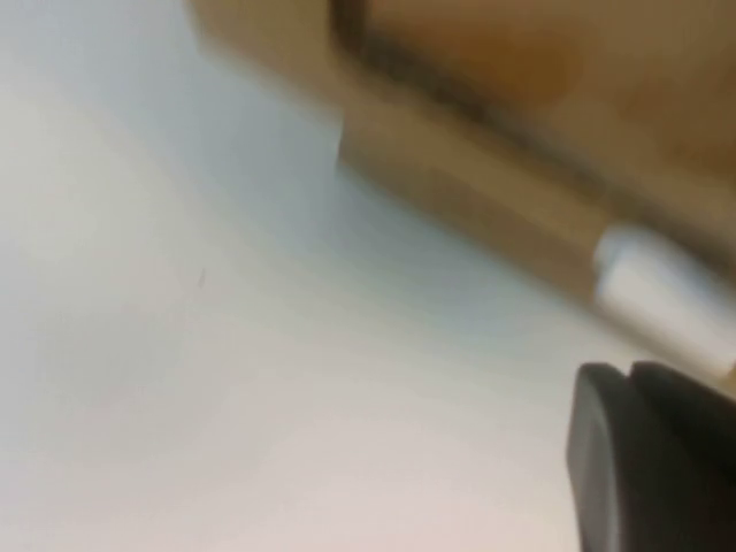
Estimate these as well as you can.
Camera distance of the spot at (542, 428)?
31.2 cm
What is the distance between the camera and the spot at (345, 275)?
35.1 cm
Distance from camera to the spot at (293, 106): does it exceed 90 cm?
no
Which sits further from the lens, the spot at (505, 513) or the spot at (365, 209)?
the spot at (365, 209)
